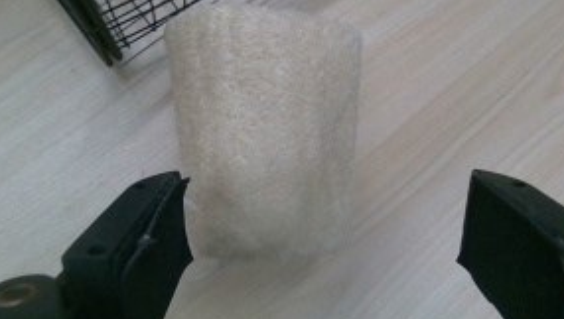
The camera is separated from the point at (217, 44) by 0.120 m.
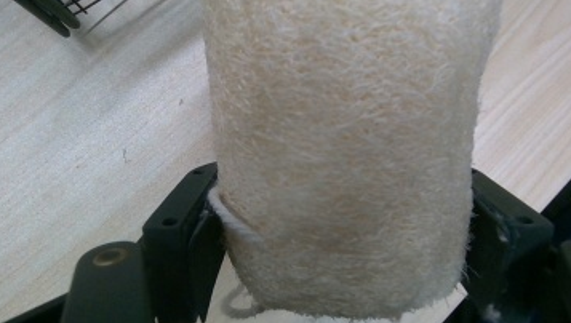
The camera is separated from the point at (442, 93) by 0.055 m.
